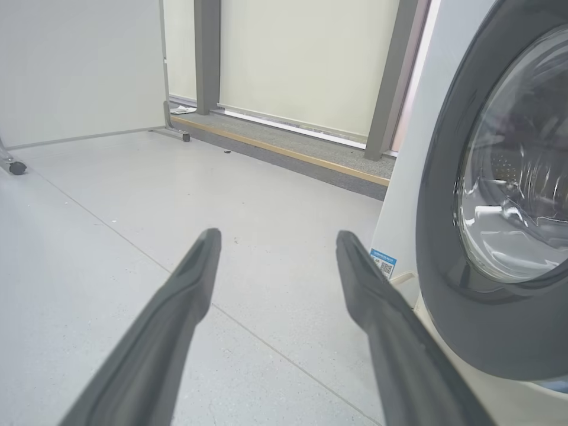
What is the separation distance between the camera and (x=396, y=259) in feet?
2.409

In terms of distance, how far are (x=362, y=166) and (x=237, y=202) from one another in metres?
0.679

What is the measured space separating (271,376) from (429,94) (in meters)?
0.638

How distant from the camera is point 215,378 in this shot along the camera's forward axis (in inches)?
22.53

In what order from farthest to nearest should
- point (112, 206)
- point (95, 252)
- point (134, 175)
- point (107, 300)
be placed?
point (134, 175) > point (112, 206) > point (95, 252) > point (107, 300)

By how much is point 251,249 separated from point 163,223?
0.338m

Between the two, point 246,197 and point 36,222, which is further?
point 246,197

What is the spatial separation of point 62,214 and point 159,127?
106.3 cm

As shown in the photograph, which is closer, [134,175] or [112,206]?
[112,206]

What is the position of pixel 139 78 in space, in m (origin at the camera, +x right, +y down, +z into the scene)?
(-0.844, -0.784, 1.665)

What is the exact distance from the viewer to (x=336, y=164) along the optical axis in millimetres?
1509

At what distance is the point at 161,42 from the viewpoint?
1673 millimetres

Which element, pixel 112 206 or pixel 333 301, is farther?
pixel 112 206

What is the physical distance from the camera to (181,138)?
1949 millimetres

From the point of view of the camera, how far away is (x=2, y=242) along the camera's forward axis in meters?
0.843

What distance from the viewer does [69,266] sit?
793 mm

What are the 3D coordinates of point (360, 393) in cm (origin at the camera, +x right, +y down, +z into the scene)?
(14.8, 35.3, 57.4)

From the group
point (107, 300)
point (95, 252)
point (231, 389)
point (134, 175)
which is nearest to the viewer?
point (231, 389)

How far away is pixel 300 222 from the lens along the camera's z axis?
1158 millimetres

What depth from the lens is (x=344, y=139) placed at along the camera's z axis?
69.19 inches

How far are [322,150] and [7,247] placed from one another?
1.416 m

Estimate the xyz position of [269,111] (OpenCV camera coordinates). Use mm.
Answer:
(-105, -707, 2019)

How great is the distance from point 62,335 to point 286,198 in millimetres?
931
